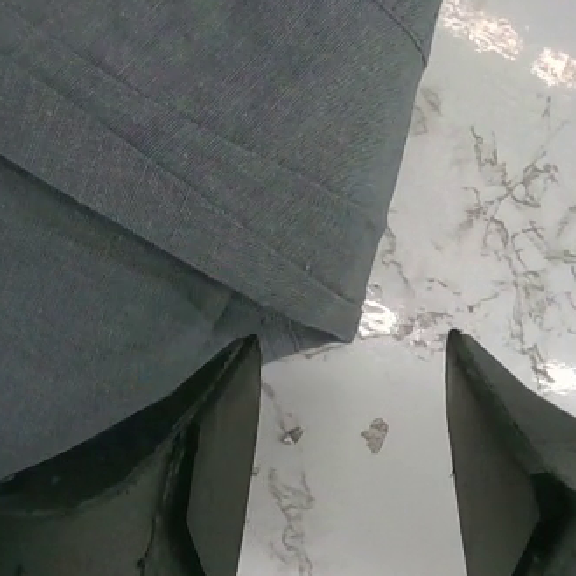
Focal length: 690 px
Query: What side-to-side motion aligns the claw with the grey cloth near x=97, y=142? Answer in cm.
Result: I'd say 5.6 centimetres to the left.
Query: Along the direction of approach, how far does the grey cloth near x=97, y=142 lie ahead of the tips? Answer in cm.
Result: About 3.6 centimetres, forward only.
